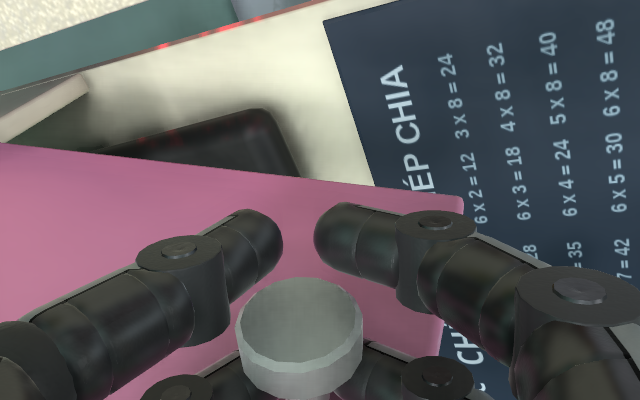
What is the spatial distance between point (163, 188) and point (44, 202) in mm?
50

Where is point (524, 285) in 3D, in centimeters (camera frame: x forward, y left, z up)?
(8.2, -3.1, -1.3)

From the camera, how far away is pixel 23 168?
0.846 feet

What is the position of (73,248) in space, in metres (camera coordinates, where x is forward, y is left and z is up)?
(0.204, 0.092, -0.018)

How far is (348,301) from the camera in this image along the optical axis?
0.130 meters

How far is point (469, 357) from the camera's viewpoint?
44.1 centimetres

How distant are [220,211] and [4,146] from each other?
5.50 inches

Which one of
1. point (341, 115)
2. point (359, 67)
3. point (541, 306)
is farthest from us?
point (341, 115)

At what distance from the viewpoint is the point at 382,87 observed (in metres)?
0.335

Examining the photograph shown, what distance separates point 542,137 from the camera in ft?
1.053

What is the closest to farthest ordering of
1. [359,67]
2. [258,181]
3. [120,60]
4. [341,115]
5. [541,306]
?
1. [541,306]
2. [258,181]
3. [359,67]
4. [341,115]
5. [120,60]

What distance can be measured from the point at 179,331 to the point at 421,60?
260 millimetres

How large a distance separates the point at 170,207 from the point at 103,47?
0.697 m

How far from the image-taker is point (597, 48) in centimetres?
28.5

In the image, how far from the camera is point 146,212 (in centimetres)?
22.0

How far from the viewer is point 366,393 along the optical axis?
0.416ft

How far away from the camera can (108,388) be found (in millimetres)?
84

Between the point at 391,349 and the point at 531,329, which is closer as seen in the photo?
the point at 531,329

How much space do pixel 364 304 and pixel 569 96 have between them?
0.668ft

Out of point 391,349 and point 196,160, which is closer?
point 391,349

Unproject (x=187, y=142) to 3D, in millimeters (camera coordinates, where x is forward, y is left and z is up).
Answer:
(369, 90, 39)
